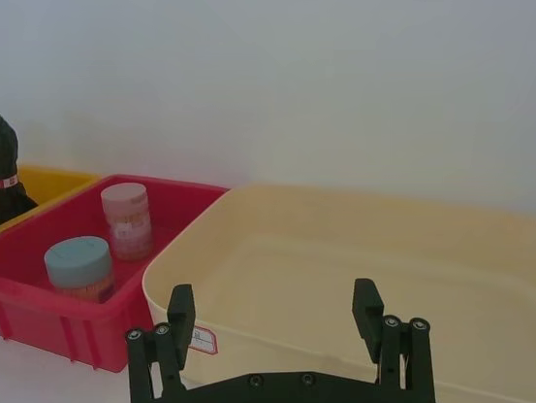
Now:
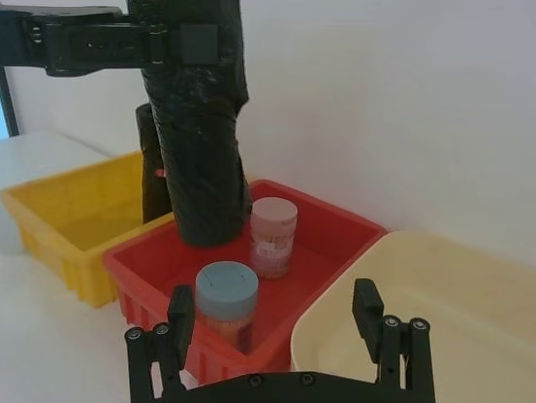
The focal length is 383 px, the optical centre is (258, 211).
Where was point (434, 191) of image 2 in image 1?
[258, 148]
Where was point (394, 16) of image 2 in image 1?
[185, 4]
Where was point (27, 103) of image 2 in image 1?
out of view
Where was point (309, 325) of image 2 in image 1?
[162, 270]
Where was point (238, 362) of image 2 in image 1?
[95, 310]
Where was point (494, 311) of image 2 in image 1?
[327, 234]
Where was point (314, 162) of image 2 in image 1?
[156, 148]
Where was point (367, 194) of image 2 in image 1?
[208, 165]
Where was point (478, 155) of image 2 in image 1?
[280, 109]
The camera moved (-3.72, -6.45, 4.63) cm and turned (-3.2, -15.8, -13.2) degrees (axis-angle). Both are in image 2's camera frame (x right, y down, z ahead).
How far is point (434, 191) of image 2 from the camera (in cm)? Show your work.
Same point in image 1: (258, 148)
Lens distortion: small
Without the rotation = (258, 148) rotated by (3.2, 15.8, 13.2) degrees = (384, 137)
Disparity in y = 137 − 191 = -54 px
Pixels from centre = 137 − 211 = -74 px
Depth = (focal length × move down − pixels from centre × move ahead) ÷ disparity = (383 × (-6.45) − (-74) × 4.63) ÷ (-54) = (-2470.35 − (-342.62)) ÷ (-54) = -2127.73 ÷ (-54) = 39.4 cm
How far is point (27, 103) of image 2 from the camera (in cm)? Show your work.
Same point in image 1: out of view, so can't triangulate
Depth by eye ≈ 81.4 cm
